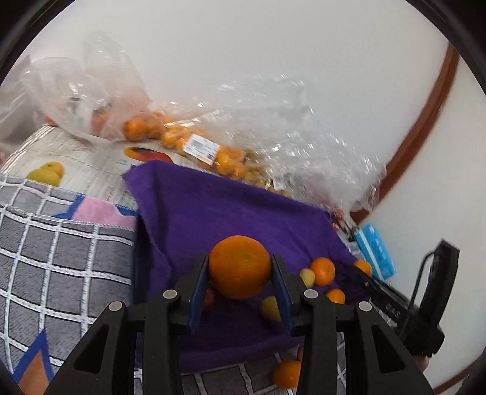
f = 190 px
Query: From the camera's viewpoint, would 'go right of the large orange at 240,266' be a good hint for finding the blue tissue pack?
Result: Yes.
Query: If the large orange at 240,266 stays put and the blue tissue pack is nudged sideways toward it, is the blue tissue pack nudged right or left?
Result: Left.
